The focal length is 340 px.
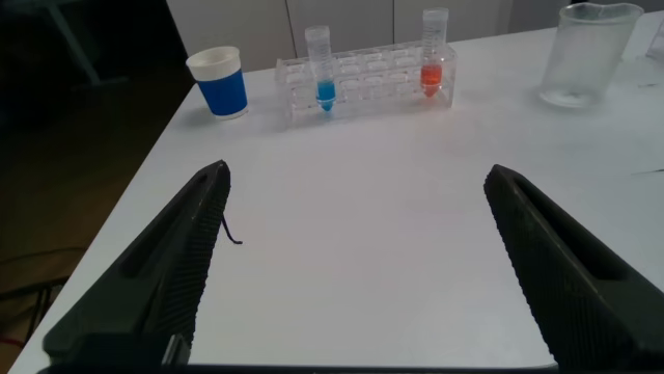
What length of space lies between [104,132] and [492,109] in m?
2.56

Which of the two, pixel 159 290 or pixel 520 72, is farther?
pixel 520 72

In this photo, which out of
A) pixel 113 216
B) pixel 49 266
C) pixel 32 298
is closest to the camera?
pixel 113 216

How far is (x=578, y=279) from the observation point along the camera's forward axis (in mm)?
69

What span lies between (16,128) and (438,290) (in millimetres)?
3340

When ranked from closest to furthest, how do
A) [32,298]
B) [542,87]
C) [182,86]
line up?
[542,87]
[32,298]
[182,86]

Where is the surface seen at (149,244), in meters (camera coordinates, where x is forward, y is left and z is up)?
(0.078, 0.041, -0.014)

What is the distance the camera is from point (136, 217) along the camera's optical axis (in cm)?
37.9

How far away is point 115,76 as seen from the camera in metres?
2.95

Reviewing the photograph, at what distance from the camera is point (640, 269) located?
255 millimetres

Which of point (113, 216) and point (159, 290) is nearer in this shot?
point (159, 290)

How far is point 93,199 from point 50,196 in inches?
11.78

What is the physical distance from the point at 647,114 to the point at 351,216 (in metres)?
0.38

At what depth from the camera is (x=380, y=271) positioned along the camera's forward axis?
28.5 cm

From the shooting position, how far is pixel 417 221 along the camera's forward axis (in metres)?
0.32

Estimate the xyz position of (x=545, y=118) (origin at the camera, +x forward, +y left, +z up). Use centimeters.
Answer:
(41.6, -27.5, 8.3)

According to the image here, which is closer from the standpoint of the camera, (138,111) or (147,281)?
(147,281)

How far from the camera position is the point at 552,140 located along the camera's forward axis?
382 millimetres

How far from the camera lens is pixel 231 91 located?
0.50 m

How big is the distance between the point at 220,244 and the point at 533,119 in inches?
15.77

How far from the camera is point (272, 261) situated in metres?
0.31

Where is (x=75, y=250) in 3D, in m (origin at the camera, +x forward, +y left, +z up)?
(1.469, 1.109, -0.288)

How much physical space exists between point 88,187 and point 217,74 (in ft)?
5.91
